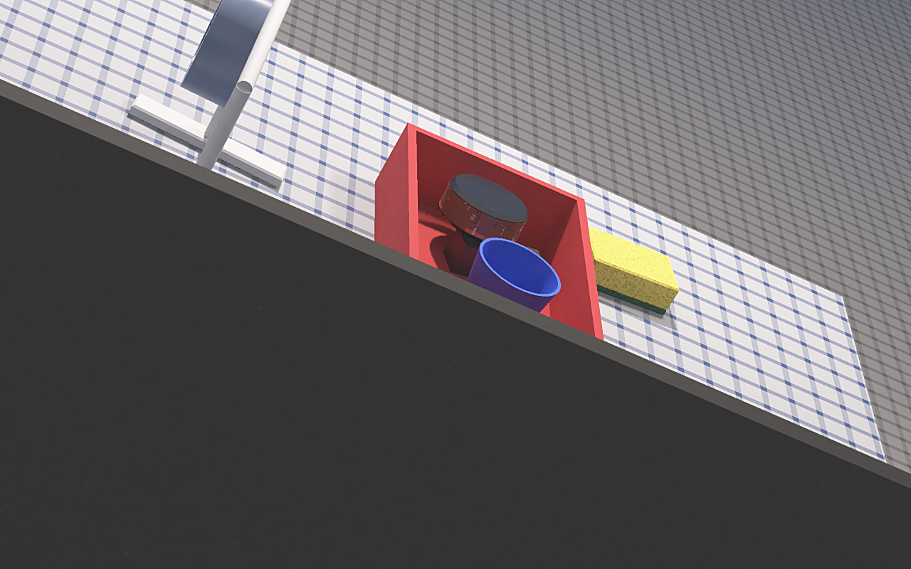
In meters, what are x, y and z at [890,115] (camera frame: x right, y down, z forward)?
(1.038, -0.403, 5.854)

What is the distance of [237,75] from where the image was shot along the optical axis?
218.7 centimetres

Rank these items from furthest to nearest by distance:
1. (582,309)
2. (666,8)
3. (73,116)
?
(666,8)
(582,309)
(73,116)

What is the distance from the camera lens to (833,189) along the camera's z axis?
530.2cm

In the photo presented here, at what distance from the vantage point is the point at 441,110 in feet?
15.356

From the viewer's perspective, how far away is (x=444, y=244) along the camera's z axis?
243.0 cm

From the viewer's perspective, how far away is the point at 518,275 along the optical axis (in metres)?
2.331

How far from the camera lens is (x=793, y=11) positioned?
20.112 feet

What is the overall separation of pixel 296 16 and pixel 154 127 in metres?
2.392

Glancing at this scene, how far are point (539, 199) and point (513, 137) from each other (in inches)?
89.22

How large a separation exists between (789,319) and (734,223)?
2244 mm

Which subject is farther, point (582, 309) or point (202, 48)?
point (582, 309)

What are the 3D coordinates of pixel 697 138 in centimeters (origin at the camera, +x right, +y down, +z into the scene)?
(50.9, -30.8, 517.0)

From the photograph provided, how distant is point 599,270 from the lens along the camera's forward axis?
98.33 inches

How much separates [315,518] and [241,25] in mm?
639

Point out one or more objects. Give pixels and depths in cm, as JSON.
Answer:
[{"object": "can", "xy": [482, 208], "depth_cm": 237.3}]

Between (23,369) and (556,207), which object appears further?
(556,207)

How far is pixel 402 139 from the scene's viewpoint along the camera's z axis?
7.982 ft
